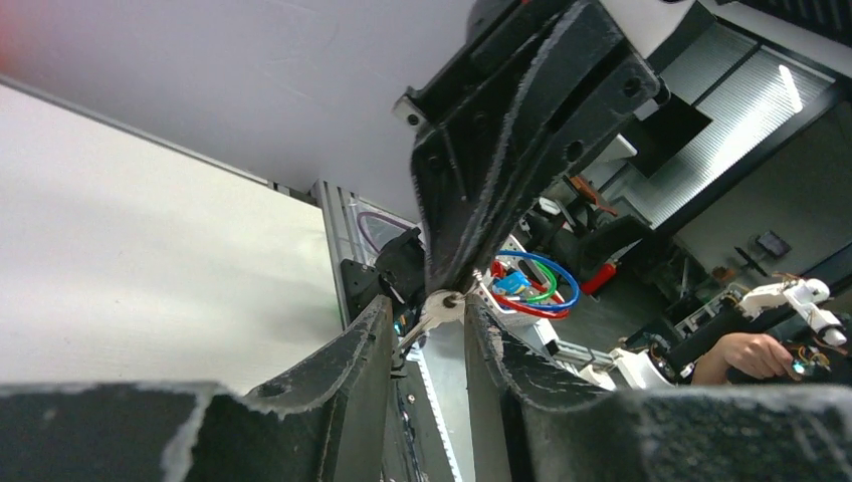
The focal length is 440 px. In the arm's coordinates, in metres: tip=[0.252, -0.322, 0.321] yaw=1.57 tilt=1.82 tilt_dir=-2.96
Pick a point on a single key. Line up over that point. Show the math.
Single key: pixel (439, 308)
Going straight down, the gripper lands: below the picture
Offset right in the picture ≈ 0.012 m
Offset up in the picture ≈ 0.010 m
Picture right, in the arm's axes = (cos(yaw), sin(yaw)) = (cos(1.57), sin(1.57)) = (0.001, 1.000)
Picture up, in the arm's axes = (-sin(yaw), cos(yaw)) = (-1.000, 0.001)
Move = offset right * picture right + offset up * picture up = 0.012 * (0.001, 1.000) + 0.010 * (-1.000, 0.001) = (-0.010, 0.012) m
New position = tip + move = (0.252, -0.322) + (-0.010, 0.012) = (0.242, -0.310) m
Length of the move = sqrt((-0.010)^2 + 0.012^2) = 0.016 m
Lined up already (within 0.02 m)? 0.016 < 0.02, so yes
